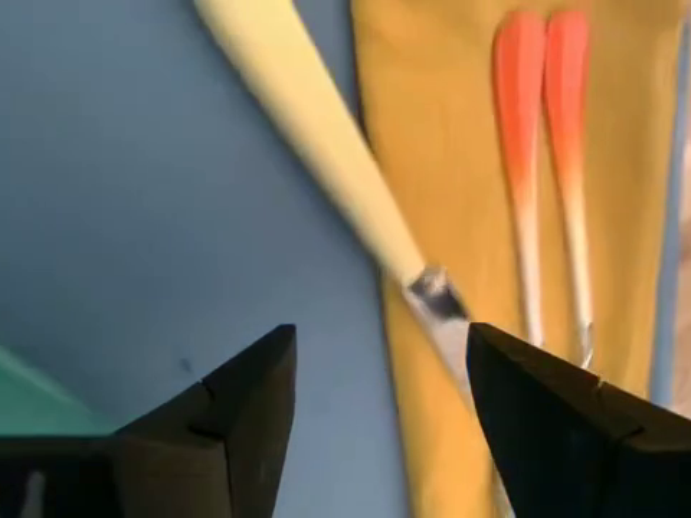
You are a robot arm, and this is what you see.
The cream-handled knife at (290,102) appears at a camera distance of 0.113 meters.
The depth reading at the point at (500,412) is 0.088 meters.
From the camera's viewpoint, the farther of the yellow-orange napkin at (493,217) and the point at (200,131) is the yellow-orange napkin at (493,217).
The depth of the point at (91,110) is 0.100 meters.
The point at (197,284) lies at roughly 0.117 meters from the camera.
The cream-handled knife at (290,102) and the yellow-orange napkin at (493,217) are 0.080 meters apart.
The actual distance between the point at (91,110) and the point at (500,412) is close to 0.105 meters.
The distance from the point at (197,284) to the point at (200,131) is 0.038 meters.
